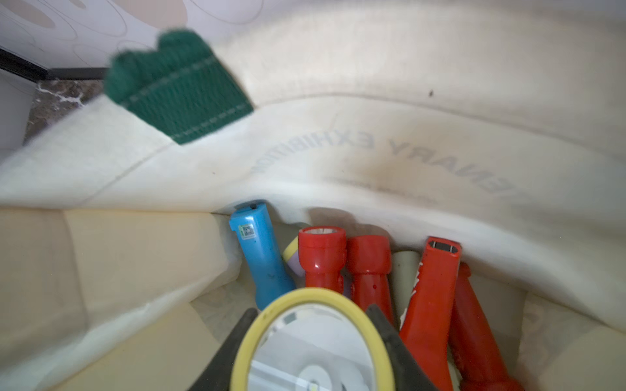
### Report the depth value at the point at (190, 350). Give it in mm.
184mm

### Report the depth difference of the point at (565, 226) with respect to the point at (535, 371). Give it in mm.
-58mm

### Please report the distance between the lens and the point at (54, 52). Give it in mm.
415mm

